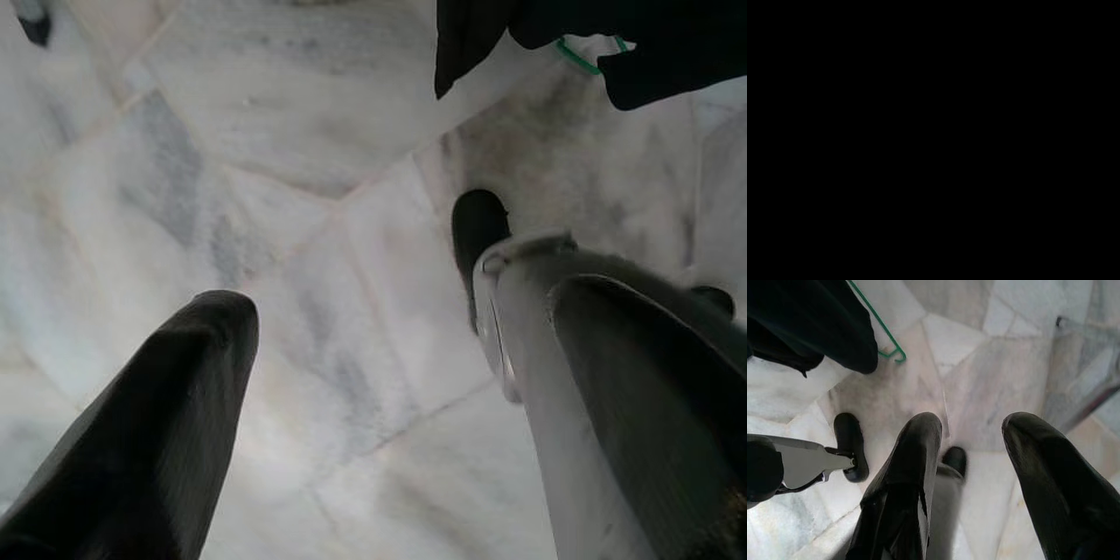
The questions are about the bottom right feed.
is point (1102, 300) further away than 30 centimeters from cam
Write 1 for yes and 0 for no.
1

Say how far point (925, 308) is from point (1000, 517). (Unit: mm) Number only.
608

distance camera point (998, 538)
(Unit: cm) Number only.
64.7

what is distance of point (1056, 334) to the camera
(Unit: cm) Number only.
62.6

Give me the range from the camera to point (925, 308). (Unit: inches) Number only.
25.5

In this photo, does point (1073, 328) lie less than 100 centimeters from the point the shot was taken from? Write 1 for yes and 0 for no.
1

